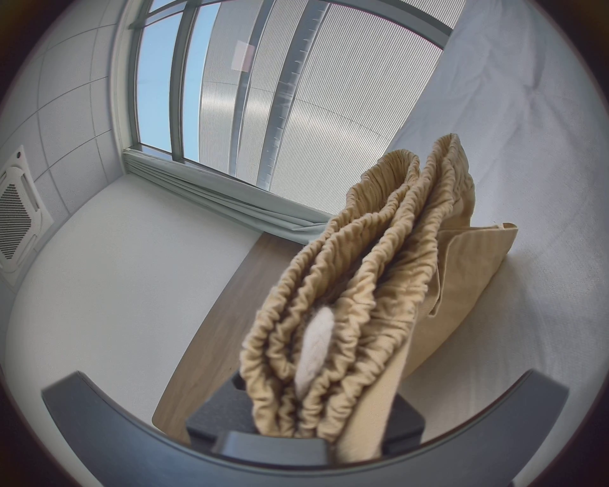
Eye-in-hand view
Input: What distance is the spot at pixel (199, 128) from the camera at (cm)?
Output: approximately 104.7 cm
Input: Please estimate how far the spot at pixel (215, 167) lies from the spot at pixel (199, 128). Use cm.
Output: approximately 37.0 cm
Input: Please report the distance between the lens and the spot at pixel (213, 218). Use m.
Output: approximately 1.323 m
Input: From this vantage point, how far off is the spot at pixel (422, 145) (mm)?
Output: approximately 358 mm
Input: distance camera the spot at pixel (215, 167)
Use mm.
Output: approximately 1228 mm
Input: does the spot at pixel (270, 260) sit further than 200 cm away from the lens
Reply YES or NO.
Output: NO
